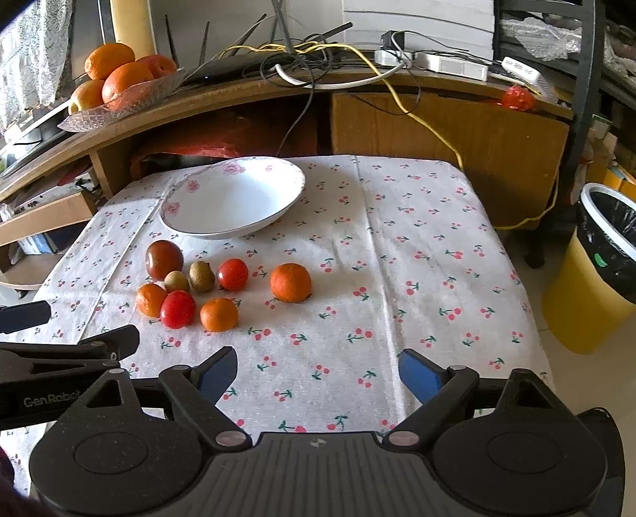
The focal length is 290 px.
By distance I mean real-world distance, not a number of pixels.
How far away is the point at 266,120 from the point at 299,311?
41.2 cm

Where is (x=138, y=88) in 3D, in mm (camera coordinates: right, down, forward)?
(-245, -260, 280)

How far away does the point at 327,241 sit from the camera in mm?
305

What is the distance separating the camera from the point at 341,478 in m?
0.043

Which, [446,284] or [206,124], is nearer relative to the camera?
[446,284]

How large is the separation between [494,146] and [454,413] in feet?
1.594

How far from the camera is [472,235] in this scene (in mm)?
290

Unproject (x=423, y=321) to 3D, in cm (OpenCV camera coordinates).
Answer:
(8.4, 3.3, 22.7)

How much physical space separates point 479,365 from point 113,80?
55.0cm

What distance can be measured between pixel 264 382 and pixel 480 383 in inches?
6.23

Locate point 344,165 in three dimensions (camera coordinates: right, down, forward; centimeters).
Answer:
(3.5, -16.4, 40.2)

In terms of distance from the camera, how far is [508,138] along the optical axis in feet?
1.234

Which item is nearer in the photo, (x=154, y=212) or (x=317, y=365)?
(x=317, y=365)

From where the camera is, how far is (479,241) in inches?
11.08

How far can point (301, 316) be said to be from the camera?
24.2 cm

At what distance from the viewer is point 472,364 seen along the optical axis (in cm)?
19.1

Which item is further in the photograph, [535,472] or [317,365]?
[317,365]

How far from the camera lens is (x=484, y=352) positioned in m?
0.196

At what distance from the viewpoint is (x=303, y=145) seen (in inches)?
20.44

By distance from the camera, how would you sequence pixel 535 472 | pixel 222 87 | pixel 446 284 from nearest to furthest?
pixel 535 472, pixel 446 284, pixel 222 87

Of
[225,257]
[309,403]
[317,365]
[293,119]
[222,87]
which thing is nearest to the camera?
[309,403]

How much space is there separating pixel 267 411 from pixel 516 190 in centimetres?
53.7

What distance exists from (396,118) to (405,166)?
0.249 feet
